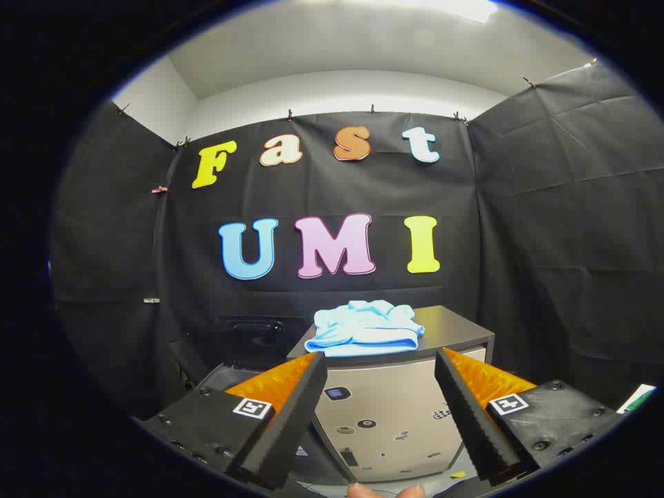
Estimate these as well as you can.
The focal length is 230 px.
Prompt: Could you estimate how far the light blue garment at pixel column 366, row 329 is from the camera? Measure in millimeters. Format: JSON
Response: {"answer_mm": 393}

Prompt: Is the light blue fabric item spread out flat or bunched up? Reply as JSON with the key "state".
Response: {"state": "bunched up"}

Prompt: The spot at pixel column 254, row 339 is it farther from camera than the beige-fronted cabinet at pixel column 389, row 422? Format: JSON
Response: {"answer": true}

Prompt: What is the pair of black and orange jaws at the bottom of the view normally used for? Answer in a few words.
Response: Gripping and picking up objects

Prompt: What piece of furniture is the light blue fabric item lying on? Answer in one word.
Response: Cabinet

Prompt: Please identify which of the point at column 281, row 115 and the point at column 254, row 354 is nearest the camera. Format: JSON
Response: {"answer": "point at column 254, row 354"}

